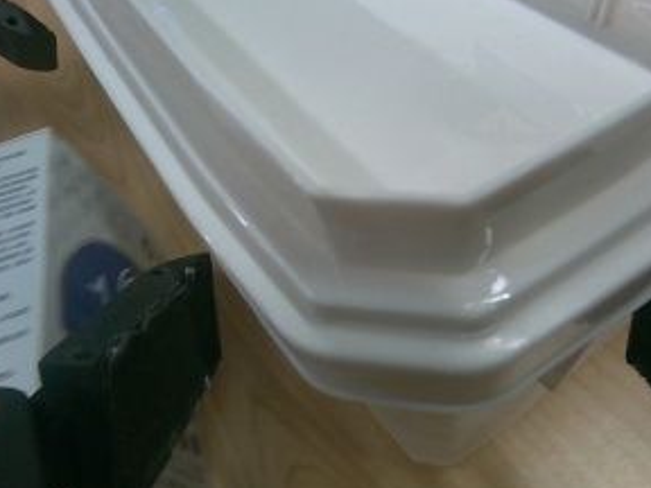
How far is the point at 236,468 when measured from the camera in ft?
0.564

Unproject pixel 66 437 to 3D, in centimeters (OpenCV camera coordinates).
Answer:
(-3.2, 2.4, 6.5)

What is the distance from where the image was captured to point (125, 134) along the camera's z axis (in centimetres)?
28.7

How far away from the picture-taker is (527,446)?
154 millimetres

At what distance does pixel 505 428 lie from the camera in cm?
15.6

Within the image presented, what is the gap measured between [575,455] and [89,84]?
0.330 m

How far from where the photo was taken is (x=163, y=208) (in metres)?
0.249

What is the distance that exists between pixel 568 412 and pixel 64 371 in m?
0.152

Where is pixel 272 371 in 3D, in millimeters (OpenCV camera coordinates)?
(-20, 48, 189)

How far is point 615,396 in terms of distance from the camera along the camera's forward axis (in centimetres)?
15.5

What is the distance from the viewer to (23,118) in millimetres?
315

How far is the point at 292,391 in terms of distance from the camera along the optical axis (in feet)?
0.600

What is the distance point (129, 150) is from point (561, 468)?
25.4 cm

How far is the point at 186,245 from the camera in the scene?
232mm

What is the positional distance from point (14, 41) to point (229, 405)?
5.81 inches

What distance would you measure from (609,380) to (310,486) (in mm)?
107

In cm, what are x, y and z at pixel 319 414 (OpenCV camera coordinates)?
(-0.2, 6.1, 17.6)
